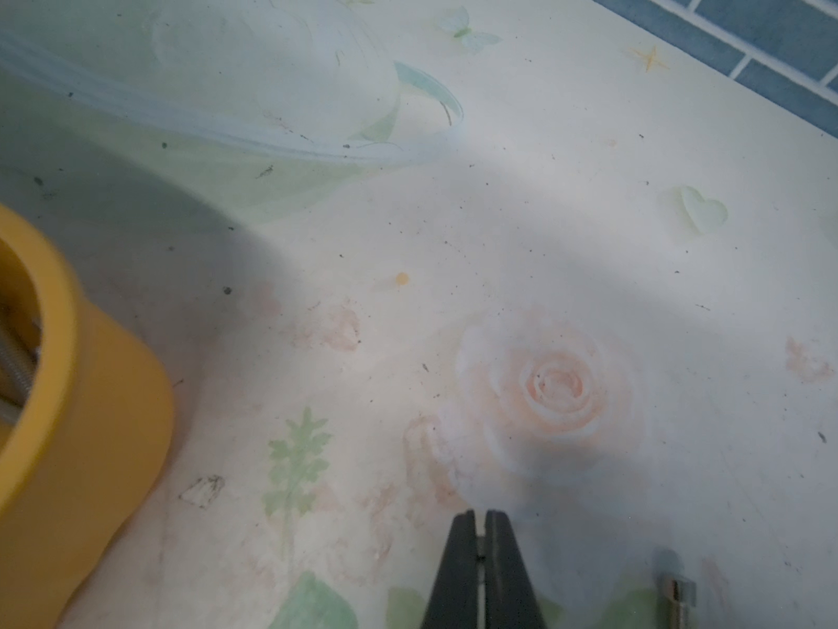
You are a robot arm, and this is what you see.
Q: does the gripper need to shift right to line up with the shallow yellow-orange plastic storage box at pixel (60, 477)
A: No.
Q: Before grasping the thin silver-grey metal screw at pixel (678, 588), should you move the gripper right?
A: Yes.
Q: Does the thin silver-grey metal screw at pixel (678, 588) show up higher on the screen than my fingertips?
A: No.
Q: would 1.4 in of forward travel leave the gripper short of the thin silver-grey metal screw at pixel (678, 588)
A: No.
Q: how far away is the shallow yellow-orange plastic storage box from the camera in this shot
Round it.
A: 3 in.
